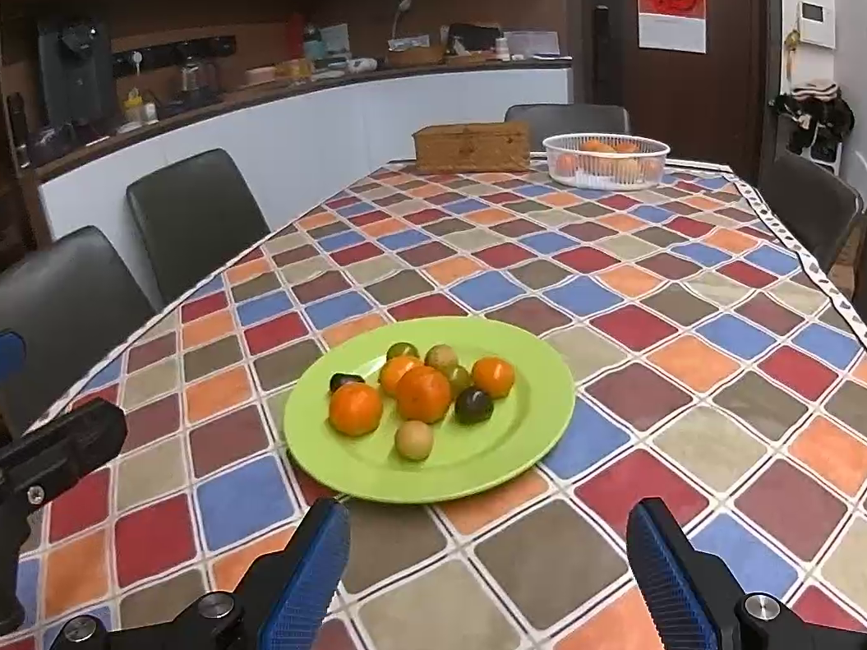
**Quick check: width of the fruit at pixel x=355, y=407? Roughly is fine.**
4 cm

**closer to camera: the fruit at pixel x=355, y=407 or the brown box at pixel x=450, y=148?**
the fruit

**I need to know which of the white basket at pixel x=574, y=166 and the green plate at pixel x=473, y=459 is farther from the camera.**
the white basket

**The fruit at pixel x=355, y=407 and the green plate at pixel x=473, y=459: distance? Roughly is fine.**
9 cm

